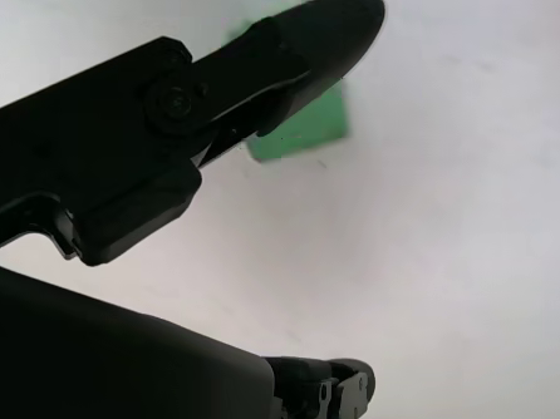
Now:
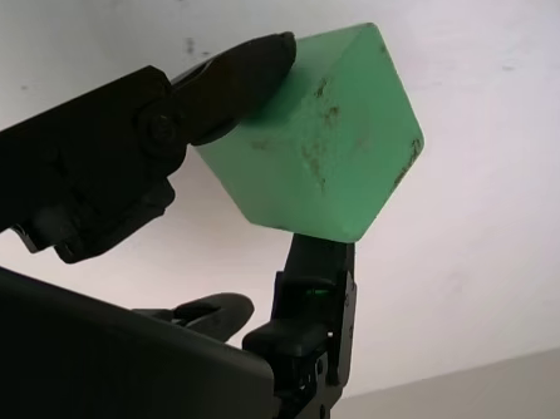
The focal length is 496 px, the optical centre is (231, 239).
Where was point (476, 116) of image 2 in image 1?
[500, 198]
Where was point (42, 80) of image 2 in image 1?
hidden
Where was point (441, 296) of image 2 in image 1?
[438, 358]
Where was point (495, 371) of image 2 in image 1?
out of view
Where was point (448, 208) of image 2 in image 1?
[460, 275]
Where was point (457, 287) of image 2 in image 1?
[455, 354]
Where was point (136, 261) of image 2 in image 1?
[179, 238]
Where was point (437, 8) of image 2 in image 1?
[481, 99]
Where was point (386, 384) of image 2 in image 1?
out of view
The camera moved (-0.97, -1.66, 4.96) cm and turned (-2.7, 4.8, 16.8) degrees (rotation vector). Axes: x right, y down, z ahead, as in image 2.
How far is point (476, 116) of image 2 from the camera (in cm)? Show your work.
Same point in image 1: (500, 198)
Lens distortion: small
Without the rotation = (500, 198) rotated by (2.7, -4.8, -16.8) degrees = (425, 109)
Shift in x = 425 - 476 = -51 px
Pixels from centre = 425 - 231 = 194 px
Depth = (focal length · move right - pixels from centre · move ahead) / shift = (496 · (-0.97) - 194 · 4.96) / (-51) = (-481.12 - 962.24) / (-51) = -1443.36 / (-51) = 28.3 cm
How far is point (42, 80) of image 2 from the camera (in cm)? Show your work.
Same point in image 1: hidden, so can't triangulate
Depth by eye ≈ 21.3 cm
